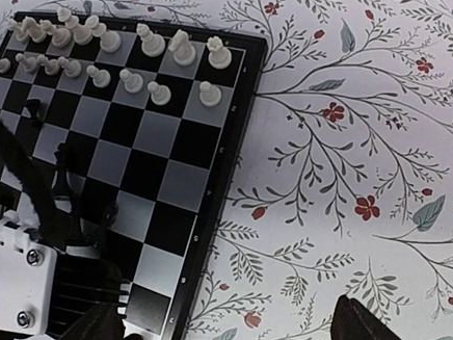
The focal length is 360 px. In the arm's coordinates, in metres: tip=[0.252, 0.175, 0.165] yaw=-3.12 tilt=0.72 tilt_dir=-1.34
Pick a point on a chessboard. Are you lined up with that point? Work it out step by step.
Chessboard: at (159, 158)
Where the gripper would land if lowered vertically: (264, 268)
Error right in the picture ≈ -0.073 m
Error up in the picture ≈ 0.082 m
Picture right, in the arm's axes = (cos(yaw), sin(yaw)) = (cos(-3.12), sin(-3.12)) = (-1.000, -0.022)
Picture up, in the arm's axes = (-sin(yaw), cos(yaw)) = (0.022, -1.000)
Move = error right × picture right + error up × picture up = -0.073 × (-1.000, -0.022) + 0.082 × (0.022, -1.000) = (0.075, -0.080) m
New position = tip + move = (0.252, 0.175) + (0.075, -0.080) = (0.327, 0.095) m
Length of the move = √(0.075² + (-0.080)²) = 0.110 m
Lined up (within 0.02 m)? 0.110 ≥ 0.02, so no
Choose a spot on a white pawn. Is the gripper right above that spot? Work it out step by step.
White pawn: at (219, 53)
Where the gripper would land if lowered vertically: (264, 268)
Error right in the picture ≈ -0.024 m
Error up in the picture ≈ 0.157 m
Picture right, in the arm's axes = (cos(yaw), sin(yaw)) = (cos(-3.12), sin(-3.12)) = (-1.000, -0.022)
Picture up, in the arm's axes = (-sin(yaw), cos(yaw)) = (0.022, -1.000)
Move = error right × picture right + error up × picture up = -0.024 × (-1.000, -0.022) + 0.157 × (0.022, -1.000) = (0.027, -0.156) m
New position = tip + move = (0.252, 0.175) + (0.027, -0.156) = (0.279, 0.019) m
Length of the move = √(0.027² + (-0.156)²) = 0.158 m
Lined up (within 0.02 m)? 0.158 ≥ 0.02, so no
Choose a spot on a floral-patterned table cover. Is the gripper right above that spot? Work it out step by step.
Floral-patterned table cover: at (392, 184)
Where the gripper would land if lowered vertically: (264, 268)
Error right in the picture ≈ 0.097 m
Error up in the picture ≈ 0.055 m
Picture right, in the arm's axes = (cos(yaw), sin(yaw)) = (cos(-3.12), sin(-3.12)) = (-1.000, -0.022)
Picture up, in the arm's axes = (-sin(yaw), cos(yaw)) = (0.022, -1.000)
Move = error right × picture right + error up × picture up = 0.097 × (-1.000, -0.022) + 0.055 × (0.022, -1.000) = (-0.096, -0.057) m
New position = tip + move = (0.252, 0.175) + (-0.096, -0.057) = (0.156, 0.118) m
Length of the move = √((-0.096)² + (-0.057)²) = 0.112 m
Lined up (within 0.02 m)? 0.112 ≥ 0.02, so no
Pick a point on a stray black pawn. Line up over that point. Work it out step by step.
Stray black pawn: at (32, 105)
Where the gripper would land if lowered vertically: (264, 268)
Error right in the picture ≈ -0.191 m
Error up in the picture ≈ 0.132 m
Picture right, in the arm's axes = (cos(yaw), sin(yaw)) = (cos(-3.12), sin(-3.12)) = (-1.000, -0.022)
Picture up, in the arm's axes = (-sin(yaw), cos(yaw)) = (0.022, -1.000)
Move = error right × picture right + error up × picture up = -0.191 × (-1.000, -0.022) + 0.132 × (0.022, -1.000) = (0.194, -0.128) m
New position = tip + move = (0.252, 0.175) + (0.194, -0.128) = (0.446, 0.047) m
Length of the move = √(0.194² + (-0.128)²) = 0.232 m
Lined up to begin with (within 0.02 m)? 0.232 ≥ 0.02, so no
